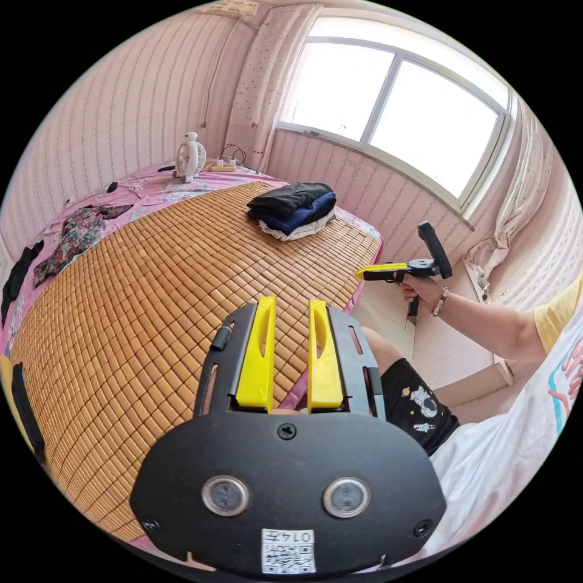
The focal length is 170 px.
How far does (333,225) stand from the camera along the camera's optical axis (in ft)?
2.475

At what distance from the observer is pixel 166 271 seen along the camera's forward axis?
39.1 cm

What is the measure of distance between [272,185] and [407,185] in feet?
3.459

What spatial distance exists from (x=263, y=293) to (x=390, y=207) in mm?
1372

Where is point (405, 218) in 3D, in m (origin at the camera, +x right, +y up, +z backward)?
(0.933, 0.654, -1.159)

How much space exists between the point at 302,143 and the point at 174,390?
1.877 metres

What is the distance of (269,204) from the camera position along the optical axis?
1.811ft

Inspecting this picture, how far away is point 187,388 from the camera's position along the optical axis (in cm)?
24.1

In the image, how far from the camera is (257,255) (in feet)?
1.633

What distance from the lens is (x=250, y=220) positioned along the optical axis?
62.0 centimetres

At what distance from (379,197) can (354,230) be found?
75.9cm

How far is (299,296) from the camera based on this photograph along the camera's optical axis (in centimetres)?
44.4

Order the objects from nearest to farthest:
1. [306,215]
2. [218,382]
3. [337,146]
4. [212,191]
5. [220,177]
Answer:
[218,382]
[306,215]
[212,191]
[220,177]
[337,146]

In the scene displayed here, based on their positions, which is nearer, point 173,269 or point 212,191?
point 173,269

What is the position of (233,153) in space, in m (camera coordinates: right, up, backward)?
(-0.672, 1.574, -1.410)

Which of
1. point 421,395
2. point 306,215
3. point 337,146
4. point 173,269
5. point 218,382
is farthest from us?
point 337,146

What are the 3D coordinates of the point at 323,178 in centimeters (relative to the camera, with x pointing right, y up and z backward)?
(26.7, 106.7, -132.1)

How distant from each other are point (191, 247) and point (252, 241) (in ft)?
0.650

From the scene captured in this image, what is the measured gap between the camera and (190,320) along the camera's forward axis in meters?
0.324

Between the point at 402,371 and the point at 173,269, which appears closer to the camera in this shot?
the point at 402,371

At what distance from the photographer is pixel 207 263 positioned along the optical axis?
17.17 inches

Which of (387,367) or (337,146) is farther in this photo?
(337,146)

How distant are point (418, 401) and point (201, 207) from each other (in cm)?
94.8
